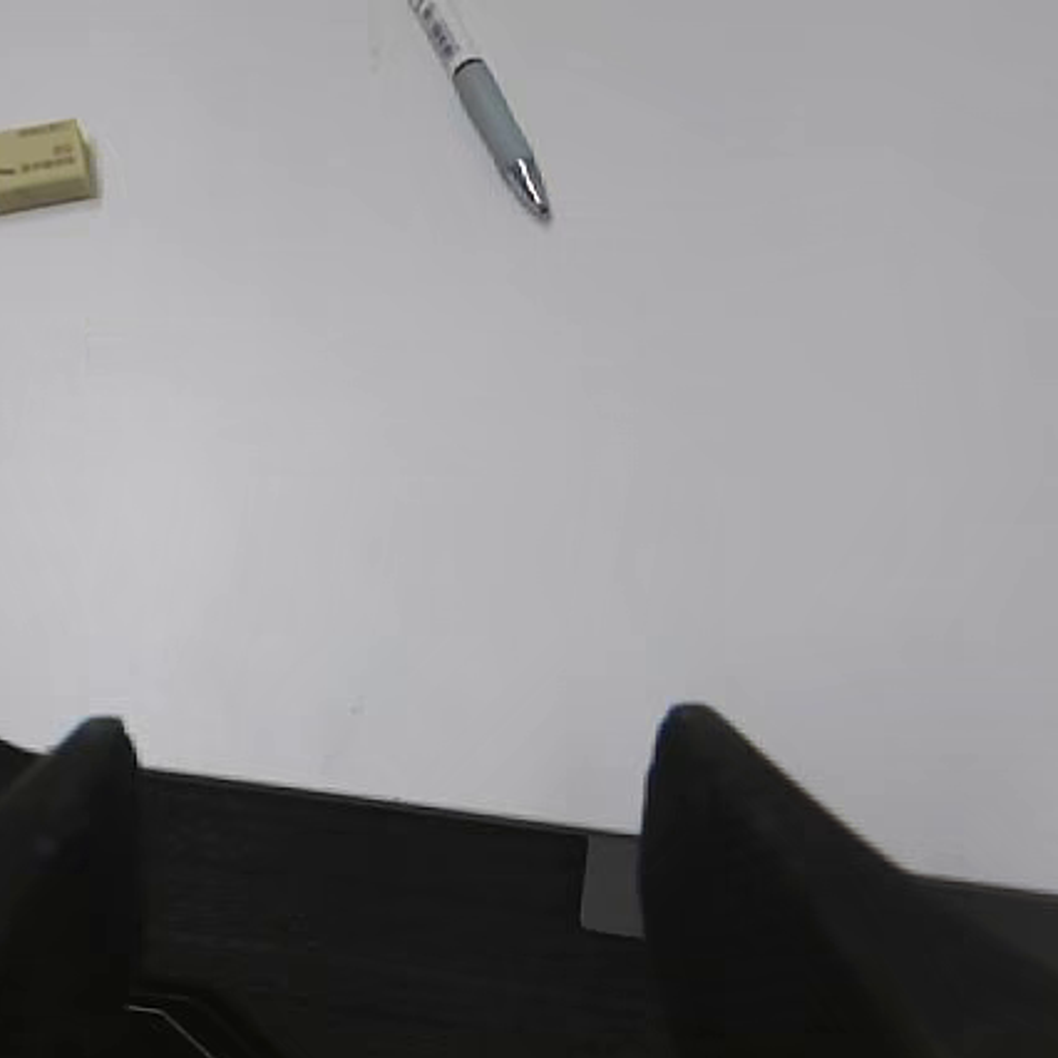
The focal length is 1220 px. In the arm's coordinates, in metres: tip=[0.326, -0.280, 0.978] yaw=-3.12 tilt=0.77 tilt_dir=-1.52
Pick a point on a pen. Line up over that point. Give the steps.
Pen: at (483, 103)
Going straight down, the gripper lands at: (421, 962)
Error right in the image ≈ 0.025 m
Error up in the image ≈ 0.236 m
Image right, in the arm's axes = (cos(yaw), sin(yaw)) = (cos(-3.12), sin(-3.12)) = (-1.000, -0.022)
Image up, in the arm's axes = (-sin(yaw), cos(yaw)) = (0.022, -1.000)
Move = error right × image right + error up × image up = 0.025 × (-1.000, -0.022) + 0.236 × (0.022, -1.000) = (-0.020, -0.237) m
Goal = tip + move = (0.326, -0.280) + (-0.020, -0.237) = (0.306, -0.517) m
Distance to move = √((-0.020)² + (-0.237)²) = 0.238 m
Lined up before moving (within 0.02 m)? 0.238 ≥ 0.02, so no
